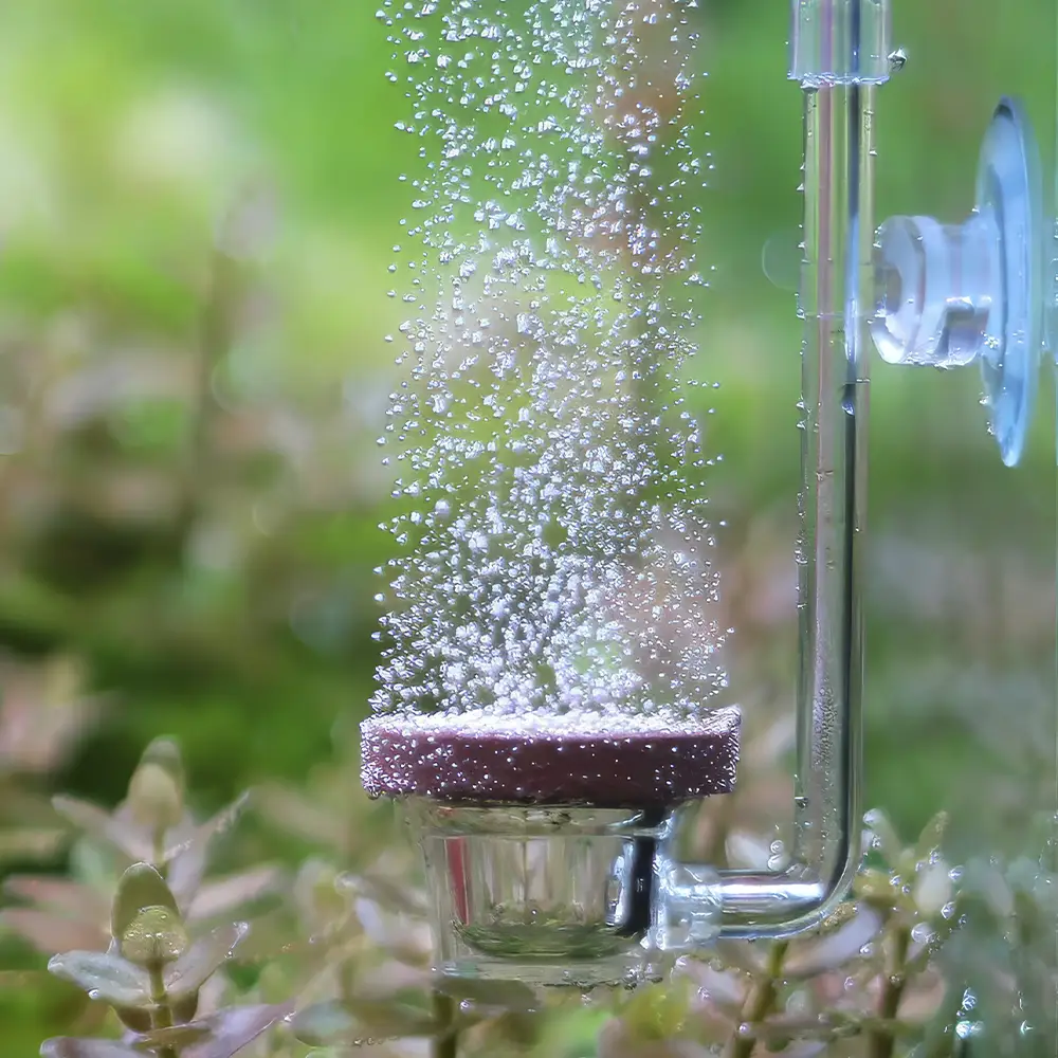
**Question:** Please estimate how far the green plant leaf at (365,1021) lies from the suction cup at (973,284). [cm] Leave out the unit.
**Answer:** 6.2

**Question:** What distance separates the suction cup at (973,284) from the camera? [cm] Leave out the unit.
**Answer:** 11.6

**Question:** The green plant leaf at (365,1021) — depth? [cm] Leave out the unit.
**Answer:** 12.4

**Question:** What's the camera's distance to point (262,253)? [cm] Leave out the unit.
**Answer:** 15.5

**Question:** How far is point (737,363) from where the picture was taken? [cm] Leave out the unit.
**Answer:** 15.2

**Question:** Verify: point (578,368) has smaller depth from the camera than point (880,671). Yes or no?
**Answer:** Yes.

